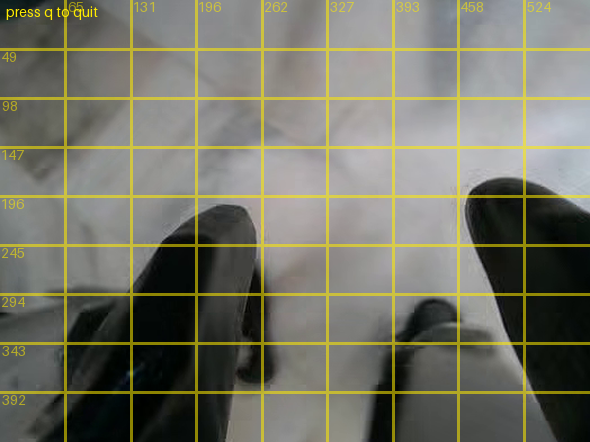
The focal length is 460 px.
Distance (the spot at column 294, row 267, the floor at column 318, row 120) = 20.9cm.
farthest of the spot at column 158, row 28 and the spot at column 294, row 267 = The spot at column 158, row 28.
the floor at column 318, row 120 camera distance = 64.4cm.
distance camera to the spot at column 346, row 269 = 62.3cm.
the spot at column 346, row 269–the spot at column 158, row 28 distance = 52.6cm.
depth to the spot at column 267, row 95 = 67.2cm.
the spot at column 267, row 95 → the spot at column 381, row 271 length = 30.4cm.
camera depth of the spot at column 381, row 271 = 60.6cm.
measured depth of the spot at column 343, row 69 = 63.6cm.
